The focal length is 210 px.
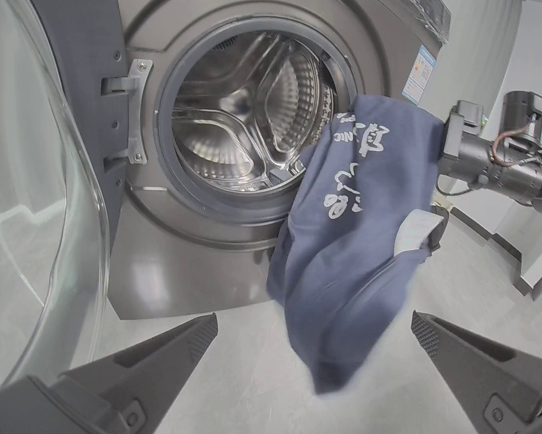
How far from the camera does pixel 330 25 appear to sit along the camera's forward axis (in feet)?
0.72

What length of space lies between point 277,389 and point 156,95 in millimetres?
580

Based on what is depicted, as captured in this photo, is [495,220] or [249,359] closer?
[249,359]

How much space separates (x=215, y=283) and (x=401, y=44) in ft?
1.96

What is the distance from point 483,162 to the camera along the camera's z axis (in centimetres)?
15.1

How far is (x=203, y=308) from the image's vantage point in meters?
0.49

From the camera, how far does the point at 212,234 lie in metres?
0.37

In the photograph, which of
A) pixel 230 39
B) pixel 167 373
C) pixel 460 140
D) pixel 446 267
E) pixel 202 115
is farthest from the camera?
pixel 446 267

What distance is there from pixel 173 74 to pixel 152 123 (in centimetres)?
6.6

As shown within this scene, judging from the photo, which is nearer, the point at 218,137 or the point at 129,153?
the point at 129,153

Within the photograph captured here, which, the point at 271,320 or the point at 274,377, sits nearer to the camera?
the point at 274,377

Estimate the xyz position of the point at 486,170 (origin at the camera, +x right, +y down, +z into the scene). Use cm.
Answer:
(24.3, -5.3, 15.3)

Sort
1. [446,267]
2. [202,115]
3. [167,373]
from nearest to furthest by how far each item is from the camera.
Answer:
[167,373] < [202,115] < [446,267]

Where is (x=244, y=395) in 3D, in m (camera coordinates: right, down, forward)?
(-0.074, 0.384, 0.370)

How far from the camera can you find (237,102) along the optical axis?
0.51 meters

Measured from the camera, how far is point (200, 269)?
40.4cm

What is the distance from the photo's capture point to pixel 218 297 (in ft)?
1.57

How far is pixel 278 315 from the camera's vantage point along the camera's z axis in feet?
1.85

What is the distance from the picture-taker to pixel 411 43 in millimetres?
243

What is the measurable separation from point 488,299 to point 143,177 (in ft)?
5.12

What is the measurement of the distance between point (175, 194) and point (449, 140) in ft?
1.20

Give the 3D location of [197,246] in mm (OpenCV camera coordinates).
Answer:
(-132, 52, 367)

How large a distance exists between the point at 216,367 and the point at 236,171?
1.712ft
